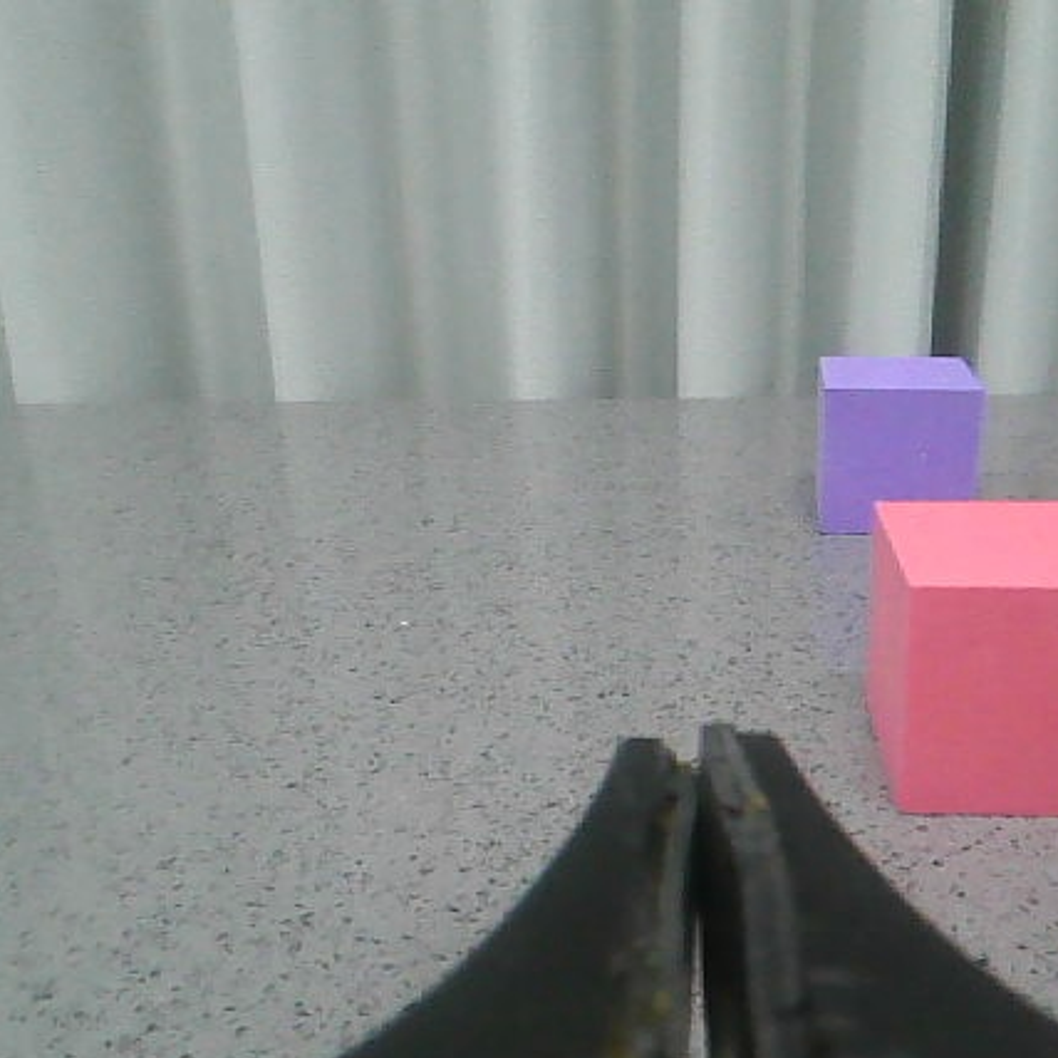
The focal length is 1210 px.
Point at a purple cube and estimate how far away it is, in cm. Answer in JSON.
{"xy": [898, 419], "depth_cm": 46.8}
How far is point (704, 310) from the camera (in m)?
0.687
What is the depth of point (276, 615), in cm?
41.3
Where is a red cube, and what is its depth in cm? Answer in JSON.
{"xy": [1019, 633], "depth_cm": 28.0}
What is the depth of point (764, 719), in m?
0.341
